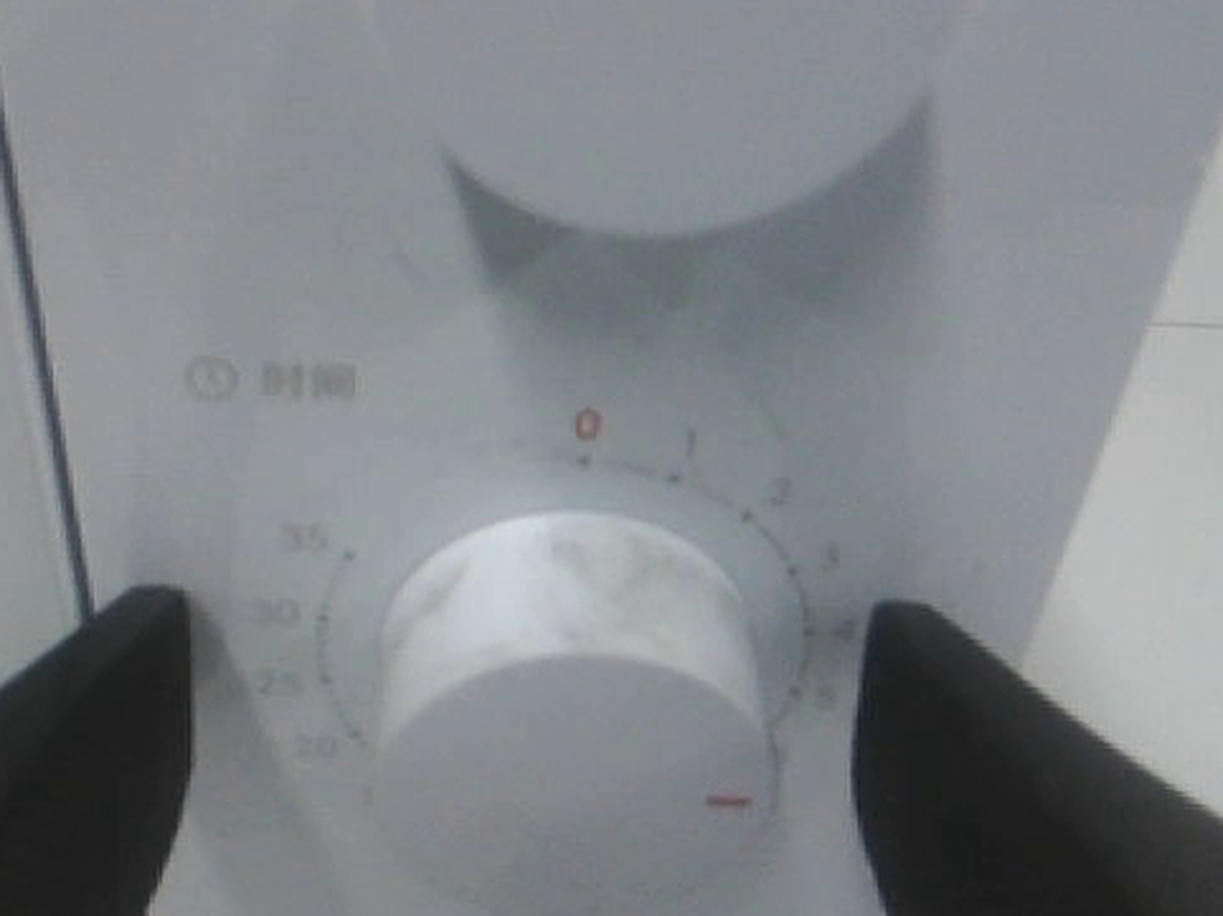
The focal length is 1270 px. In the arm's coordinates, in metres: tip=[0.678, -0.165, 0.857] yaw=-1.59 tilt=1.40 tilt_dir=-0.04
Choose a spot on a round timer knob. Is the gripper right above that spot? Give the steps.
Round timer knob: pixel (574, 676)
Going straight down, the gripper lands at: (539, 678)
Offset right in the picture ~ 0.001 m
Offset up in the picture ~ -0.012 m
Picture right, in the arm's axes = (cos(yaw), sin(yaw)) = (cos(-1.59), sin(-1.59)) = (-0.019, -1.000)
Picture up, in the arm's axes = (-sin(yaw), cos(yaw)) = (1.000, -0.019)
Move = offset right * picture right + offset up * picture up = 0.001 * (-0.019, -1.000) + (-0.012) * (1.000, -0.019) = (-0.012, -0.001) m
New position = tip + move = (0.678, -0.165) + (-0.012, -0.001) = (0.666, -0.166) m
Length of the move = sqrt((-0.012)**2 + (-0.001)**2) = 0.012 m
Lined up (within 0.02 m)? 0.012 < 0.02, so yes
